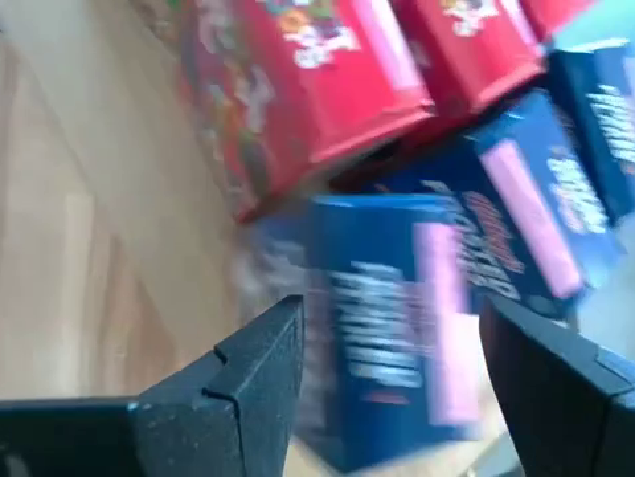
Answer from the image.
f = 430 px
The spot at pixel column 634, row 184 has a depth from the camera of 14.6 cm.
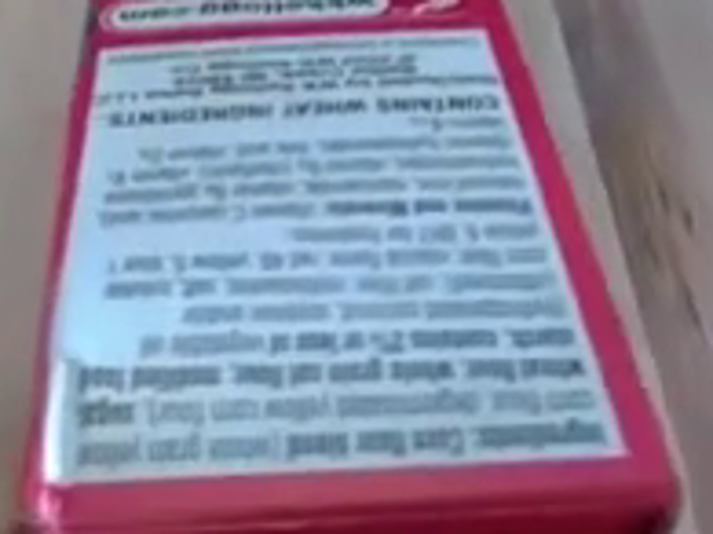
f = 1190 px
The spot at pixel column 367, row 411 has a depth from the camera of 6.9 cm.
